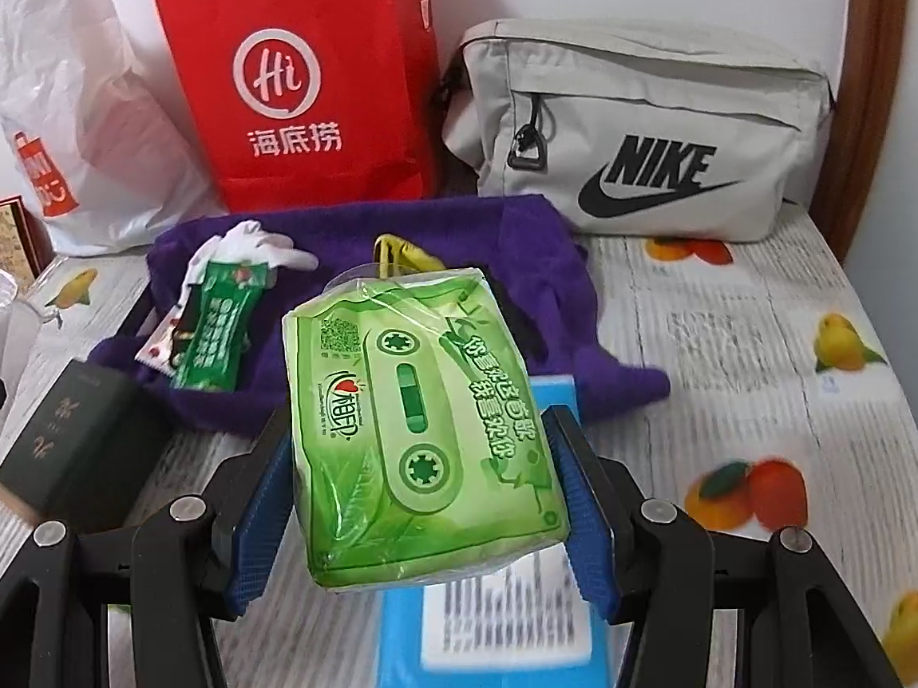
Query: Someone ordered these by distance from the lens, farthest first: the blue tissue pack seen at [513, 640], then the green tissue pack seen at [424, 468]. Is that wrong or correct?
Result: Correct.
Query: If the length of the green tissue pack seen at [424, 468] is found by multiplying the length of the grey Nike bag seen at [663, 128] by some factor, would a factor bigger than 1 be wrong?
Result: Yes.
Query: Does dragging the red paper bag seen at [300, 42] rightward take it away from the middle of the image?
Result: No.
